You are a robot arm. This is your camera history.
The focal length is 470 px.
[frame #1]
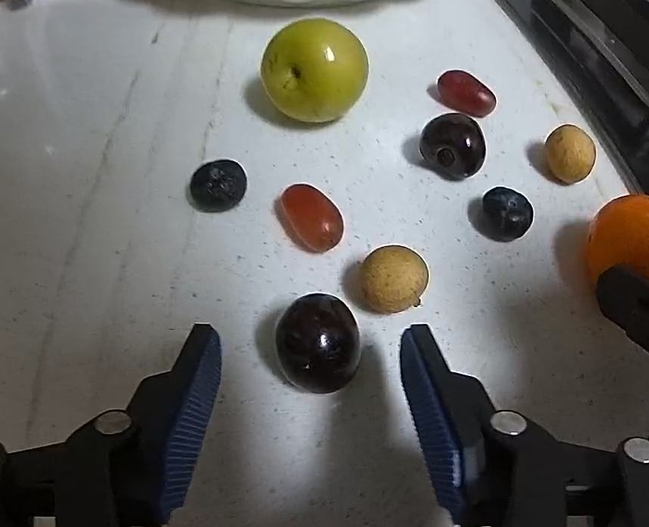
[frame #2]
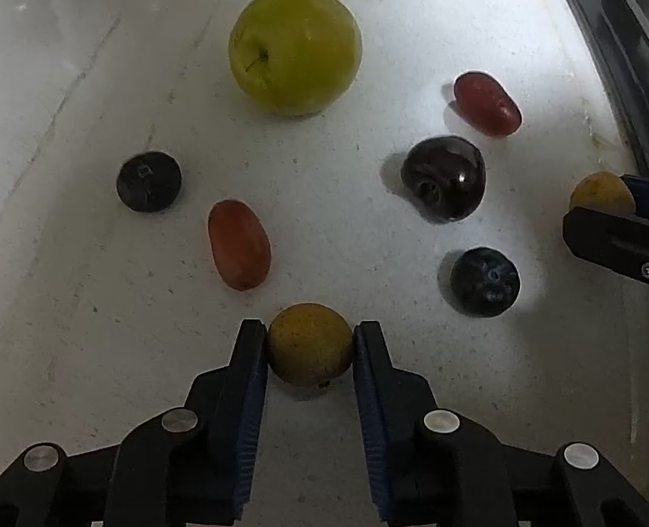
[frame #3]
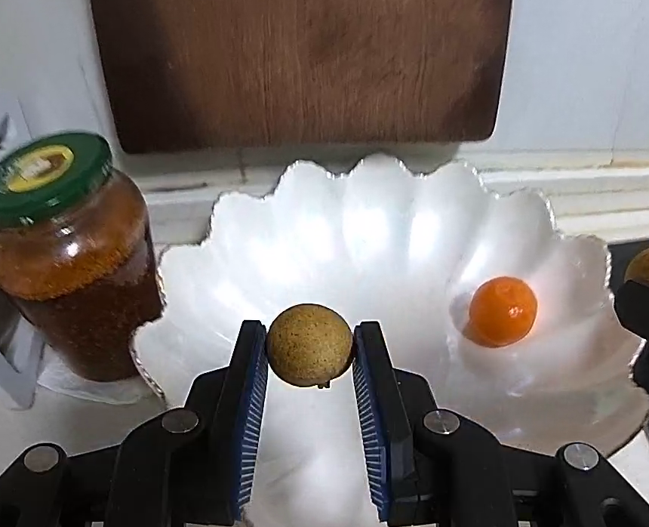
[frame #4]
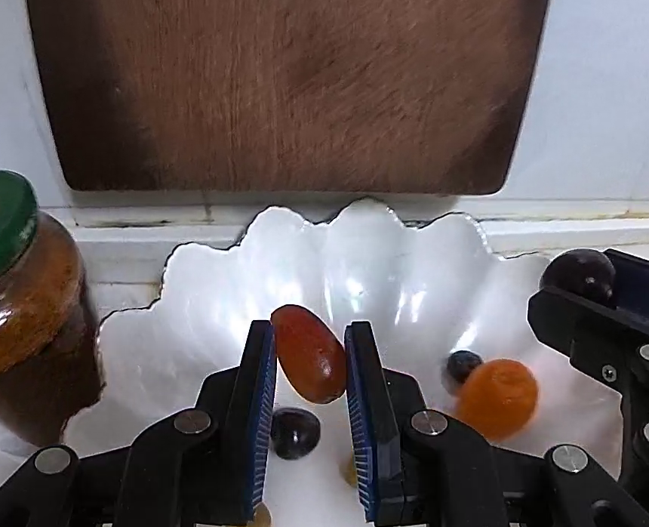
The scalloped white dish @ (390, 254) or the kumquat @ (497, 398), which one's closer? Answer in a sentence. Of the two, the kumquat @ (497, 398) and the scalloped white dish @ (390, 254), the one nearest the camera is the kumquat.
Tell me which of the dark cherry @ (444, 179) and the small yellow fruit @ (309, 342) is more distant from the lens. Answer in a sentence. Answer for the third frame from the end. Between the dark cherry @ (444, 179) and the small yellow fruit @ (309, 342), the object deeper in the scene is the dark cherry.
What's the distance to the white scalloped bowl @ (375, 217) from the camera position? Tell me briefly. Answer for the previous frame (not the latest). The white scalloped bowl @ (375, 217) sits 0.350 m from the camera.
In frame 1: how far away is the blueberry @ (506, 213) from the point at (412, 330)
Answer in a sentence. In the real scene, the point at (412, 330) and the blueberry @ (506, 213) are separated by 0.083 m, point to point.
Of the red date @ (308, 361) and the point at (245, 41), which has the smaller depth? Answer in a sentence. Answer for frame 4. Of the red date @ (308, 361) and the point at (245, 41), nearest the camera position is the red date @ (308, 361).
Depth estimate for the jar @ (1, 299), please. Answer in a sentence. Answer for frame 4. Along the camera's viewing axis, the jar @ (1, 299) is 0.160 m out.
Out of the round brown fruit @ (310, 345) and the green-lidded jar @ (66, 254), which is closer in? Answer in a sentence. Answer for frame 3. The round brown fruit @ (310, 345) and the green-lidded jar @ (66, 254) differ in depth, and the closer of them is the round brown fruit.
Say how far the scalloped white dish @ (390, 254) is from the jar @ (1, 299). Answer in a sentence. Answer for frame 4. Measured in 3D, the distance from the scalloped white dish @ (390, 254) to the jar @ (1, 299) is 0.228 m.
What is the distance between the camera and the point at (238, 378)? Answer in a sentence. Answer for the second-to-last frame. The photo places the point at (238, 378) at a depth of 0.090 m.
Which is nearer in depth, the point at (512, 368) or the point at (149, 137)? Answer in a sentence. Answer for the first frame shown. Out of the point at (512, 368) and the point at (149, 137), closest to the camera is the point at (512, 368).
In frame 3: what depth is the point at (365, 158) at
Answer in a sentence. The camera is separated from the point at (365, 158) by 0.343 m.
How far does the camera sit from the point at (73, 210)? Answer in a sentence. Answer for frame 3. From where the picture was taken, the point at (73, 210) is about 0.203 m away.
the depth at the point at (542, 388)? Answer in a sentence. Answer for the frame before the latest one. Along the camera's viewing axis, the point at (542, 388) is 0.259 m out.
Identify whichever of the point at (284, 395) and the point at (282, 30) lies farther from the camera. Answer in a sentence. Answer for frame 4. Between the point at (284, 395) and the point at (282, 30), the one lying at greater depth is the point at (284, 395).
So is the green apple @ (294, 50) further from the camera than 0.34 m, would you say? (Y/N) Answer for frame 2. N
